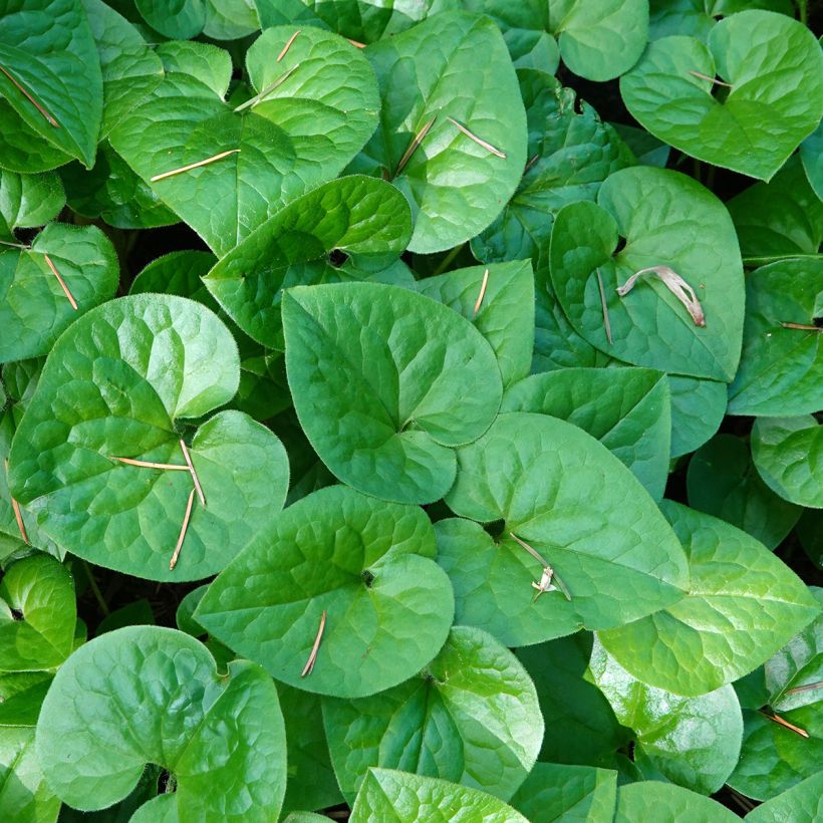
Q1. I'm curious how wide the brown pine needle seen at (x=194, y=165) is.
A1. 2 millimeters.

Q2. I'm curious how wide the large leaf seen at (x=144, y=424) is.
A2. 92 millimeters.

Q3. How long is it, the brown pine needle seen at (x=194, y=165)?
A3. 31 millimeters.

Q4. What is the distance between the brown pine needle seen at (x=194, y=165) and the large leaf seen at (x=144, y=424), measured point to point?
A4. 86 millimeters.

